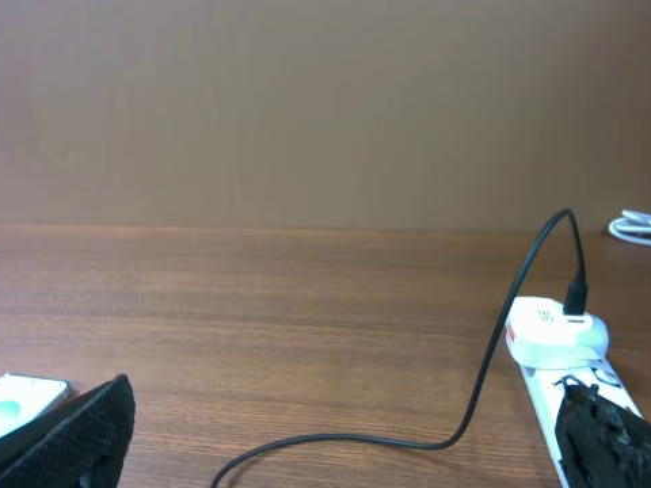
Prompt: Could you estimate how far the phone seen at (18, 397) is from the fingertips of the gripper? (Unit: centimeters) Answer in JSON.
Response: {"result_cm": 36.5}

